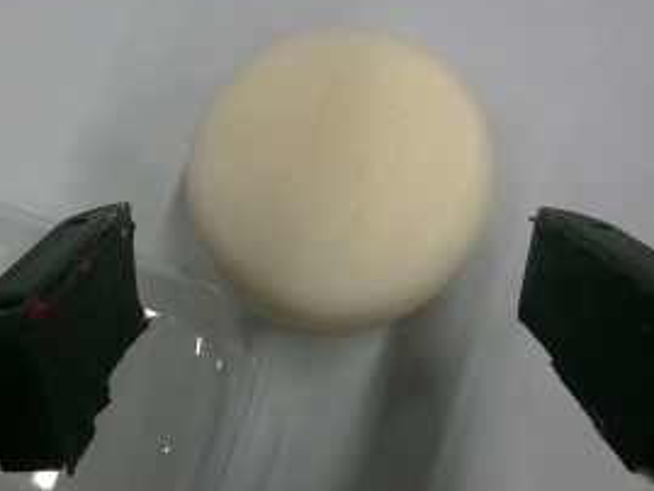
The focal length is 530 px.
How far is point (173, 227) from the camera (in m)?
0.15
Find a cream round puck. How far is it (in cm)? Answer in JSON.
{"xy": [341, 176], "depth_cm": 10.5}
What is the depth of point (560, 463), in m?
0.12
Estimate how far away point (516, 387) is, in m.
0.13
